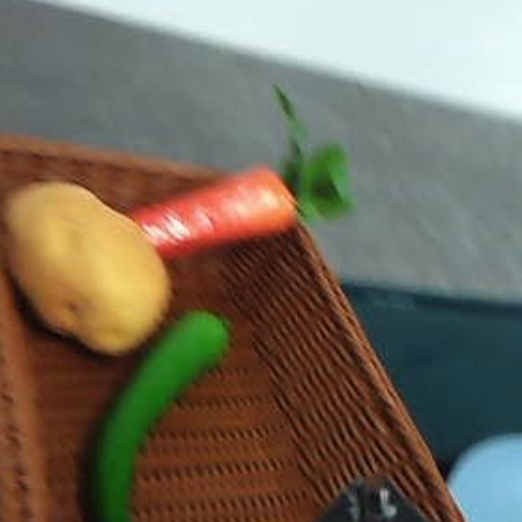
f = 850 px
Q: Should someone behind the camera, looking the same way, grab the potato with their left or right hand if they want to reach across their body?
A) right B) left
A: A
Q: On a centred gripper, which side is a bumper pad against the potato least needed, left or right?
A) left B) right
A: B
